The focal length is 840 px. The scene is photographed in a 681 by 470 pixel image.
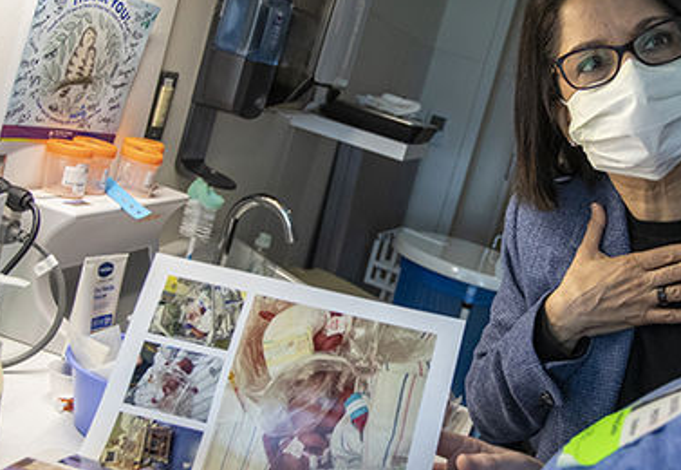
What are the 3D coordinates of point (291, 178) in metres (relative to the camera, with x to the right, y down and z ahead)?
(-0.15, -0.18, 2.71)

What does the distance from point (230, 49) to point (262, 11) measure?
0.33ft

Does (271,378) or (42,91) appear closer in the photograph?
(271,378)

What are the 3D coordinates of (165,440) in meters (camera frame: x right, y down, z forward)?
(-0.18, 0.22, 0.93)

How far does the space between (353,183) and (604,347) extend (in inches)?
73.7

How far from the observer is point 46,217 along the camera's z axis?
1.27 m

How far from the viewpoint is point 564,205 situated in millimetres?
1339

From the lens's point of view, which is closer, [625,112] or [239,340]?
[239,340]

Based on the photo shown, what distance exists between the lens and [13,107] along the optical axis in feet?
4.19

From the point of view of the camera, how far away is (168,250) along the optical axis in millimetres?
1784

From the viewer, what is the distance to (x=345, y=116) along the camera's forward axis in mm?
2425

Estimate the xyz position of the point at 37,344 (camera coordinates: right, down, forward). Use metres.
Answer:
(-0.41, 0.15, 1.22)

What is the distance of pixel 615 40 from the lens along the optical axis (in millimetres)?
1186

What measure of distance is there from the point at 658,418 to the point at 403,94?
3.23 metres

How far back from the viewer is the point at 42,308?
4.31 feet

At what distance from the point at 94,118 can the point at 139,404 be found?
2.24 ft

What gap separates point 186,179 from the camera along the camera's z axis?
6.13 feet

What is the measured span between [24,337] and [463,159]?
118 inches

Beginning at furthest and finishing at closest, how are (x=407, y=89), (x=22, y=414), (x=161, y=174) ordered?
1. (x=407, y=89)
2. (x=161, y=174)
3. (x=22, y=414)

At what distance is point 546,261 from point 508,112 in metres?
2.94

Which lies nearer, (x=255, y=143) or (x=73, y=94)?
(x=73, y=94)

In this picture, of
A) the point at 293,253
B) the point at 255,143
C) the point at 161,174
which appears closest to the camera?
the point at 161,174

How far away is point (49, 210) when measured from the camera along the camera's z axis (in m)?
1.27
